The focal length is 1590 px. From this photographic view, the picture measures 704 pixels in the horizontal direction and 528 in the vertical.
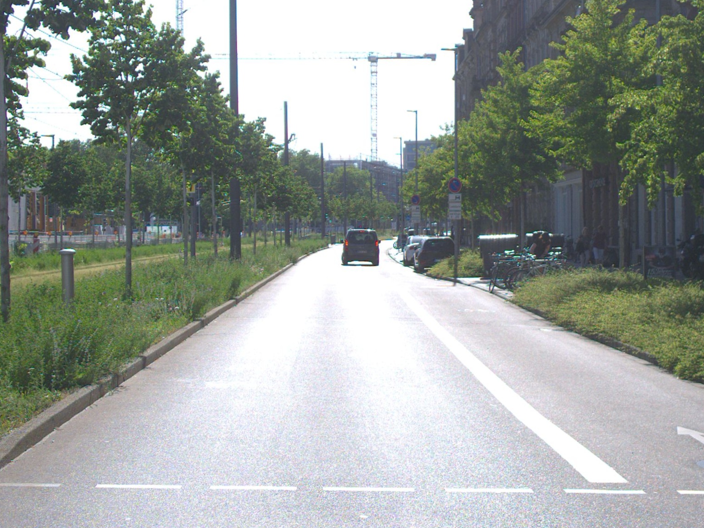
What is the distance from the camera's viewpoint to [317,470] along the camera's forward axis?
10399 mm

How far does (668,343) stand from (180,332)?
6608 millimetres

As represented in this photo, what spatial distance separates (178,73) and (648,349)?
9.15 meters

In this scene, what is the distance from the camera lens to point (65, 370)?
1444 cm

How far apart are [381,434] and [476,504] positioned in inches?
128

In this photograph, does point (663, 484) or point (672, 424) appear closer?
point (663, 484)

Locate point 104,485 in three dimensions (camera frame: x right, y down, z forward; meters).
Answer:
(-1.51, 1.34, 9.70)

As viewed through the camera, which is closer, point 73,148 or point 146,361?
point 146,361

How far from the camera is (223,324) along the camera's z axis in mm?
26303

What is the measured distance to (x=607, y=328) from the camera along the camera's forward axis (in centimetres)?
2500

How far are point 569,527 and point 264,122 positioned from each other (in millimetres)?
48248

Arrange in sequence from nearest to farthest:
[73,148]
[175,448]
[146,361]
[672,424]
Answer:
[175,448] → [672,424] → [146,361] → [73,148]

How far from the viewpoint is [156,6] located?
2607cm

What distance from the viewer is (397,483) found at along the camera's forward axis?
9.97m

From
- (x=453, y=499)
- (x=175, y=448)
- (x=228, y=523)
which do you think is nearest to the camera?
(x=228, y=523)

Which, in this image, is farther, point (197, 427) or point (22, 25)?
point (22, 25)

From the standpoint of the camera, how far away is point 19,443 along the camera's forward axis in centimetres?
1088

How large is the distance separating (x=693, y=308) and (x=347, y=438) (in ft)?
42.1

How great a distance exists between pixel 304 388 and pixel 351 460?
16.8 ft

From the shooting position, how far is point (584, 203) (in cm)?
7717

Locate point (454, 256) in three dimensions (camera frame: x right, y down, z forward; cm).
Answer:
(422, -31, 6511)

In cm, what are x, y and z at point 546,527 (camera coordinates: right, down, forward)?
(104, 140, 848)

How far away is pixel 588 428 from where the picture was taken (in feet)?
42.6
